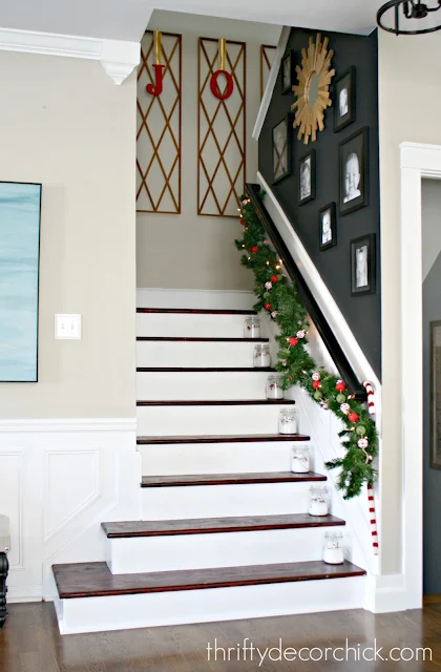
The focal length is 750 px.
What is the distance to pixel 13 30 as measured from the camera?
11.4 ft

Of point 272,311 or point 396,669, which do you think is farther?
point 272,311

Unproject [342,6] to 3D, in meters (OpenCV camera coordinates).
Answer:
(0.54, -1.44, 3.28)

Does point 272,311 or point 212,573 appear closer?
point 212,573

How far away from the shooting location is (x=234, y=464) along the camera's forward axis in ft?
12.6

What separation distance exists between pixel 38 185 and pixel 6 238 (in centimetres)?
30

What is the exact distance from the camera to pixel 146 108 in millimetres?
5598

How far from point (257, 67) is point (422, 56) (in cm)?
259

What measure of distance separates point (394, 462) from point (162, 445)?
1.14 metres

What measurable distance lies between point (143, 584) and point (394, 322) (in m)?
1.58

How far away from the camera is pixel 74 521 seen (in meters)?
3.49

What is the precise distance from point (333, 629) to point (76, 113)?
2604mm

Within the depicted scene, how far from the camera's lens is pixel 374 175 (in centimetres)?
346

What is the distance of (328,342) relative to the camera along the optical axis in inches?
146

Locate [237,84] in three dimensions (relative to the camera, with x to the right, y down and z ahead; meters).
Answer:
(0.13, -1.96, 5.82)

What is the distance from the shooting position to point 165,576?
322 centimetres

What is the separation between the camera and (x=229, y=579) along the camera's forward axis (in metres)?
3.19

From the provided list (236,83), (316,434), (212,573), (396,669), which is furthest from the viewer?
(236,83)

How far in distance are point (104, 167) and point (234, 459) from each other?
160cm

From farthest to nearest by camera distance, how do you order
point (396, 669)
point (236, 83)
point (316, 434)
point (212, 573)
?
point (236, 83) > point (316, 434) > point (212, 573) > point (396, 669)

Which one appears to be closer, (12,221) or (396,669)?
(396,669)

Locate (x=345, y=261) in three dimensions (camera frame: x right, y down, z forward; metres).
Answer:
(0.63, -0.37, 3.74)

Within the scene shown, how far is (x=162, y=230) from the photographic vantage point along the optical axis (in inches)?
221
